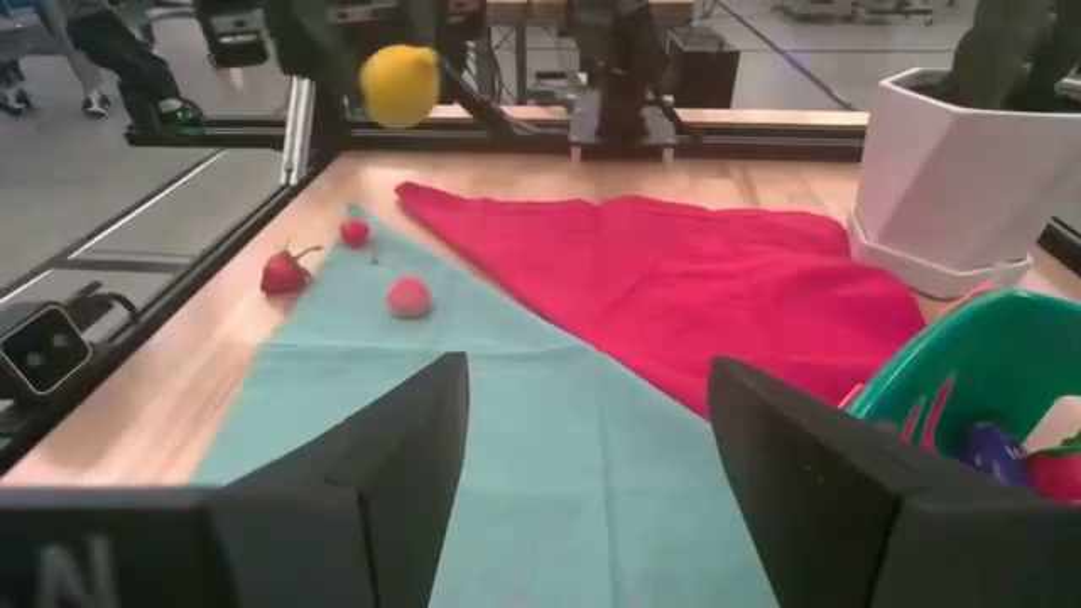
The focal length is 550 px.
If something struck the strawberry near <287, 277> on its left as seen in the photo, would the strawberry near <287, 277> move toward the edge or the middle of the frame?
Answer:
the middle
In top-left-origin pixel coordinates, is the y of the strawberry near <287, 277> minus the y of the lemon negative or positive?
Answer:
positive
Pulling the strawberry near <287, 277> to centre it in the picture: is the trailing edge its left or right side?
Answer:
left
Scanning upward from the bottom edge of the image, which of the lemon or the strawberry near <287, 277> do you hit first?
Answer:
the strawberry
